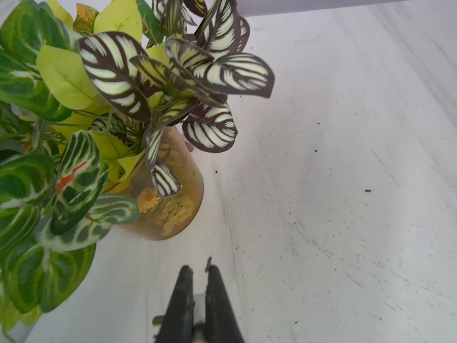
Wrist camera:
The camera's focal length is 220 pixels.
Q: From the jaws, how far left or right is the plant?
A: left by 92 mm
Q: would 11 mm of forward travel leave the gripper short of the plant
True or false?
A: true
